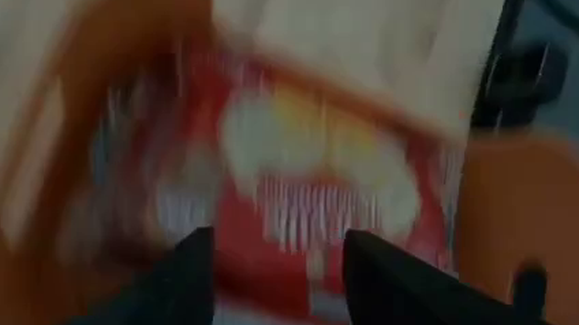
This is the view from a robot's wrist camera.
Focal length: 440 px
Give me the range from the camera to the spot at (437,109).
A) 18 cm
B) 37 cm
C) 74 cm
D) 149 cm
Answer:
B) 37 cm
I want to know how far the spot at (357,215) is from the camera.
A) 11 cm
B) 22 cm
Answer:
B) 22 cm
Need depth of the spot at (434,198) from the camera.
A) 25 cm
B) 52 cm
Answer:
A) 25 cm
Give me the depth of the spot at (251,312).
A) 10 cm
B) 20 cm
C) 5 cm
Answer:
B) 20 cm
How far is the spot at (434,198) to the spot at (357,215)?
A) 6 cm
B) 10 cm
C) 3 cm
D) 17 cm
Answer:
A) 6 cm
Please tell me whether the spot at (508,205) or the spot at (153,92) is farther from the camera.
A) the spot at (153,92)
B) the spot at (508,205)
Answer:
B) the spot at (508,205)
